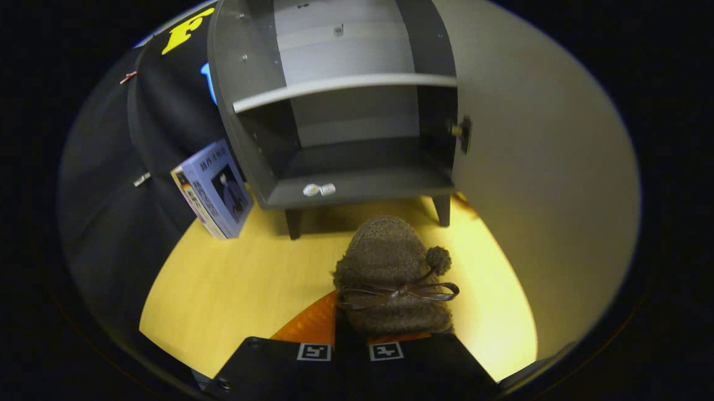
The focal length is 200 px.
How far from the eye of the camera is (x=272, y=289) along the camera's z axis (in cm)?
29.7

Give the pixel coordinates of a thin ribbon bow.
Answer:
(412,288)

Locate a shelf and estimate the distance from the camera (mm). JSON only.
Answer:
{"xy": [346, 83], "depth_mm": 238}

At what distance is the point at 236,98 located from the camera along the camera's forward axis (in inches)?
9.53

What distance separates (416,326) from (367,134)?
1.830ft

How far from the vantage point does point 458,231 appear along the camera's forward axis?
1.173ft

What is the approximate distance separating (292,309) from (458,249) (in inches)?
11.99

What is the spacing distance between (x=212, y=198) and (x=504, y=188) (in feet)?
1.672

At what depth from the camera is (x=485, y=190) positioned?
204 mm

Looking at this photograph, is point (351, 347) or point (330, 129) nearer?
point (351, 347)

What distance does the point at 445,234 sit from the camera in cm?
35.8

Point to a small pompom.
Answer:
[438, 259]

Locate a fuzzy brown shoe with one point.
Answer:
(391,268)

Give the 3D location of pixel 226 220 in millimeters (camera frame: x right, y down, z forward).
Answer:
(-309, 51, 404)

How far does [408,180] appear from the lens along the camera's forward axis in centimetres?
32.9

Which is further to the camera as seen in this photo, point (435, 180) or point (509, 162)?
point (435, 180)

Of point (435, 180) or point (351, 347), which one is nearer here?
point (351, 347)

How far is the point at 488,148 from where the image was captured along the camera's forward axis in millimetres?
183

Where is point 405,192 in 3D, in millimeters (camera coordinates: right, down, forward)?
(75, -15, 307)

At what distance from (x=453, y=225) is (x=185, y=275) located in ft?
2.121

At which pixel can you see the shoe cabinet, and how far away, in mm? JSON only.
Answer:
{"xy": [346, 120], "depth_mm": 530}

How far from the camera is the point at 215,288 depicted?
0.299m
